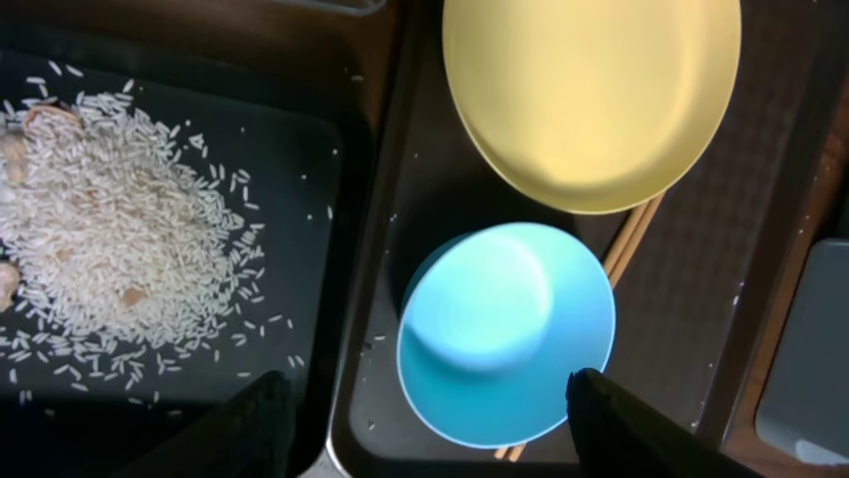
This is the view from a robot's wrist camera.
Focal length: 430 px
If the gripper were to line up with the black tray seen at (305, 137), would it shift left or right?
left
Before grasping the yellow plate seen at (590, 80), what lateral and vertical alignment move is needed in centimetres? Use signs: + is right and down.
9.6, -4.5
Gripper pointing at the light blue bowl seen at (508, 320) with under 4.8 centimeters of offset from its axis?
No
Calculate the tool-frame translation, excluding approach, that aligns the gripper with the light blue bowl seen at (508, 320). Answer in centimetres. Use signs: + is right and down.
4.9, 8.7
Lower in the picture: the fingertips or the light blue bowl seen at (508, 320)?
The fingertips
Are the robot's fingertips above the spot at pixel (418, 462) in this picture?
Yes
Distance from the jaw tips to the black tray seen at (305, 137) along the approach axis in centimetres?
14.6
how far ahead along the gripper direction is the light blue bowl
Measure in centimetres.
14.3
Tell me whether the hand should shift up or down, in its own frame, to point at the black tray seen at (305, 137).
up
